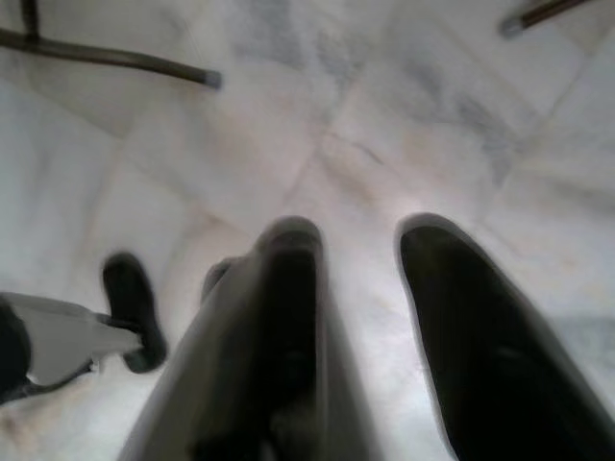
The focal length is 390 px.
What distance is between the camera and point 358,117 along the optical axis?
613 millimetres

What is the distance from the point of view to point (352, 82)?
0.611 metres

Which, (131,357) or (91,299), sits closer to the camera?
(131,357)

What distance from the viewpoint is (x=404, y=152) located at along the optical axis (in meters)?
0.614

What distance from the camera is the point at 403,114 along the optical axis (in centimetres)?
61.2

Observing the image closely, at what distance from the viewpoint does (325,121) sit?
2.015ft

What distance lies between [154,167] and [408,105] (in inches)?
16.32

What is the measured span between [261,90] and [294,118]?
68 millimetres

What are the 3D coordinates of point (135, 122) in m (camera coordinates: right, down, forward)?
(-0.274, -0.165, 0.616)

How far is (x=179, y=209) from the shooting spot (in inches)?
24.46

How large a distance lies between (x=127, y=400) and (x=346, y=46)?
2.198ft

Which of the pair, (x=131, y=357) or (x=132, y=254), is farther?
(x=132, y=254)

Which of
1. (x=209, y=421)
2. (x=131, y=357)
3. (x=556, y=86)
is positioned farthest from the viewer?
(x=556, y=86)

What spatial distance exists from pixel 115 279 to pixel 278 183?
279 mm

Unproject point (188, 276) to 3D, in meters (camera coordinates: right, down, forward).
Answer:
(-0.191, 0.080, 0.625)

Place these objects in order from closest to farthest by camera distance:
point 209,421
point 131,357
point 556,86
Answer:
1. point 209,421
2. point 131,357
3. point 556,86

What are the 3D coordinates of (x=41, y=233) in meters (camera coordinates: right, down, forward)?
(-0.431, 0.012, 0.628)

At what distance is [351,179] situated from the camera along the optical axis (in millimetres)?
617

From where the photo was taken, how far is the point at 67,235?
62.7cm

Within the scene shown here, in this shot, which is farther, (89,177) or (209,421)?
(89,177)

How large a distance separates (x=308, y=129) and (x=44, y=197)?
439 millimetres

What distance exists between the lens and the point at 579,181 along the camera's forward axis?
0.612m

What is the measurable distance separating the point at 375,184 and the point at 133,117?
0.398 meters
